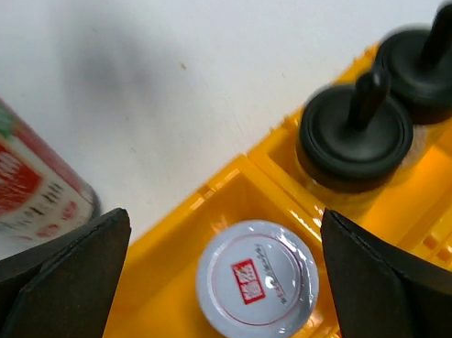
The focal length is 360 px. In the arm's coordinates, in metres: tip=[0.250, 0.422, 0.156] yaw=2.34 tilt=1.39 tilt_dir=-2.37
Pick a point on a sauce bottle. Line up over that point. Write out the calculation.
Sauce bottle: at (354, 138)
Spot straight below the gripper: (230, 246)
Error right in the picture: about 0.066 m
Error up in the picture: about 0.053 m
Picture right, in the arm's axes = (cos(yaw), sin(yaw)) = (cos(2.34), sin(2.34)) = (-0.696, 0.718)
Picture up, in the arm's axes = (-sin(yaw), cos(yaw)) = (-0.718, -0.696)
Move = error right * picture right + error up * picture up = 0.066 * (-0.696, 0.718) + 0.053 * (-0.718, -0.696) = (-0.084, 0.011) m
Goal = tip + move = (0.250, 0.422) + (-0.084, 0.011) = (0.166, 0.433) m
Distance to move = sqrt((-0.084)^2 + 0.011^2) = 0.085 m
Lined up to begin with (within 0.02 m)? 0.085 >= 0.02, so no
